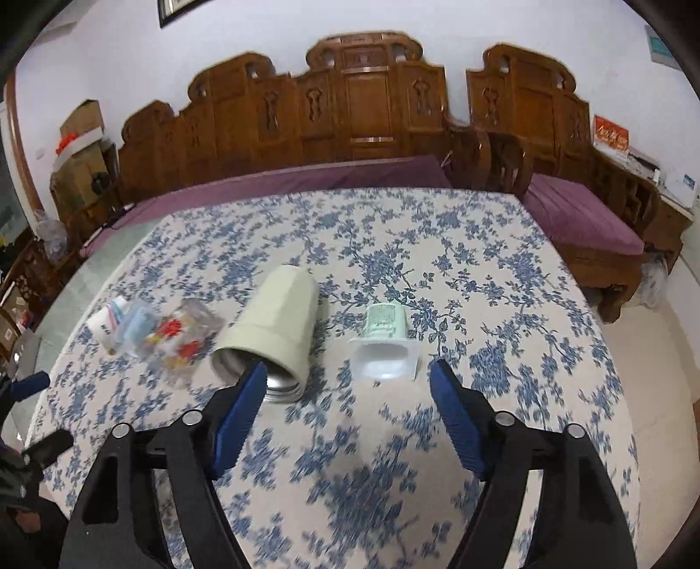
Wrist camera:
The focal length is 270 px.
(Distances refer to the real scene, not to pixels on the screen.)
What's the straight distance from the spot at pixel (344, 300) over to the spot at pixel (189, 108)?

Best guess: 154.8 cm.

Would you say the spot at pixel (344, 300) sits under 64 cm away from the camera? Answer yes or no.

yes

Which of the spot at pixel (234, 391) and the spot at pixel (135, 231) is the camera farther from?

My answer is the spot at pixel (135, 231).

Figure out whether the spot at pixel (187, 94) or the spot at pixel (479, 100) is nearer the camera.

The spot at pixel (479, 100) is closest.

Of the spot at pixel (488, 115) and the spot at pixel (189, 108), is the latter farther from the camera? Answer yes or no.

yes

What's the spatial distance between the spot at pixel (488, 115) and the spot at pixel (479, 100)?

Best guess: 8.3 cm.

